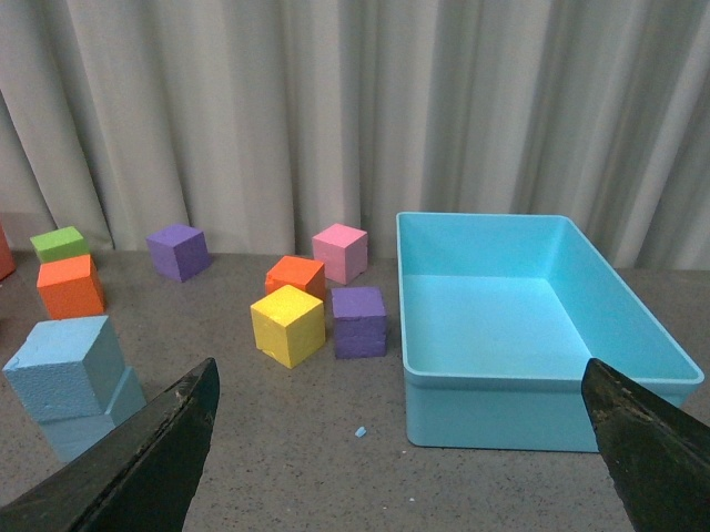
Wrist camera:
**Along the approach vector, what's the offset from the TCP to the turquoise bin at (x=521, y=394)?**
About 18.1 cm

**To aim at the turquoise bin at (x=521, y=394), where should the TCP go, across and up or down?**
12.5 cm to the right, 19.2 cm down

